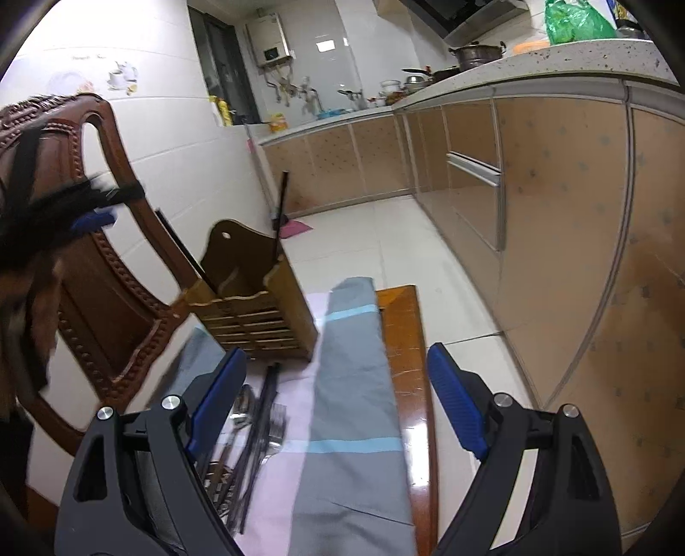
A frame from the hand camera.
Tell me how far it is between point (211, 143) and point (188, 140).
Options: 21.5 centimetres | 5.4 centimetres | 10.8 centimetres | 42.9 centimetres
21.5 centimetres
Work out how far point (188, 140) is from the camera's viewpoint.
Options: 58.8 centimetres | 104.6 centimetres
104.6 centimetres
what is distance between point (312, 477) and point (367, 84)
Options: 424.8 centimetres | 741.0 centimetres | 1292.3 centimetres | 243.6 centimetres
243.6 centimetres
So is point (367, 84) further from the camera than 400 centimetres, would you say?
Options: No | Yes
No
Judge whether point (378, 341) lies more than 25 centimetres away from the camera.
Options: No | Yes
Yes
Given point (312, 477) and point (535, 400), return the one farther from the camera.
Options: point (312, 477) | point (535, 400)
point (535, 400)
